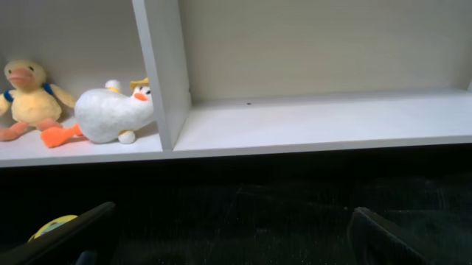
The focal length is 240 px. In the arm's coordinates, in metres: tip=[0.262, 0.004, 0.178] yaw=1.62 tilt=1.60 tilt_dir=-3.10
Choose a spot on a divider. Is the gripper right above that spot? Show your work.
Divider: pixel (156, 12)
Spot straight below the gripper: below the image
Offset right in the image ≈ -0.087 m
Offset up in the image ≈ 0.238 m
Image right, in the arm's axes = (cos(yaw), sin(yaw)) = (cos(1.62), sin(1.62)) = (-0.049, 0.999)
Image up, in the arm's axes = (-sin(yaw), cos(yaw)) = (-0.999, -0.049)
Move = offset right × image right + offset up × image up = -0.087 × (-0.049, 0.999) + 0.238 × (-0.999, -0.049) = (-0.233, -0.099) m
Target = tip + move = (0.262, 0.004) + (-0.233, -0.099) = (0.029, -0.095) m
Distance to move = √((-0.233)² + (-0.099)²) = 0.253 m
Lined up (within 0.02 m)? 0.253 ≥ 0.02, so no
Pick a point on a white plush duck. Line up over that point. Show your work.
White plush duck: pixel (112, 114)
Spot straight below the gripper: below the image
Offset right in the image ≈ -0.166 m
Offset up in the image ≈ 0.215 m
Image right, in the arm's axes = (cos(yaw), sin(yaw)) = (cos(1.62), sin(1.62)) = (-0.049, 0.999)
Image up, in the arm's axes = (-sin(yaw), cos(yaw)) = (-0.999, -0.049)
Move = offset right × image right + offset up × image up = -0.166 × (-0.049, 0.999) + 0.215 × (-0.999, -0.049) = (-0.207, -0.176) m
Target = tip + move = (0.262, 0.004) + (-0.207, -0.176) = (0.055, -0.172) m
Distance to move = √((-0.207)² + (-0.176)²) = 0.272 m
Lined up before moving (within 0.02 m)? 0.272 ≥ 0.02, so no
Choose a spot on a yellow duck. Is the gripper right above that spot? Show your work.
Yellow duck: pixel (37, 110)
Spot straight below the gripper: below the image
Offset right in the image ≈ -0.323 m
Offset up in the image ≈ 0.278 m
Image right, in the arm's axes = (cos(yaw), sin(yaw)) = (cos(1.62), sin(1.62)) = (-0.049, 0.999)
Image up, in the arm's axes = (-sin(yaw), cos(yaw)) = (-0.999, -0.049)
Move = offset right × image right + offset up × image up = -0.323 × (-0.049, 0.999) + 0.278 × (-0.999, -0.049) = (-0.262, -0.336) m
Target = tip + move = (0.262, 0.004) + (-0.262, -0.336) = (0.000, -0.332) m
Distance to move = √((-0.262)² + (-0.336)²) = 0.426 m
Lined up (within 0.02 m)? 0.426 ≥ 0.02, so no
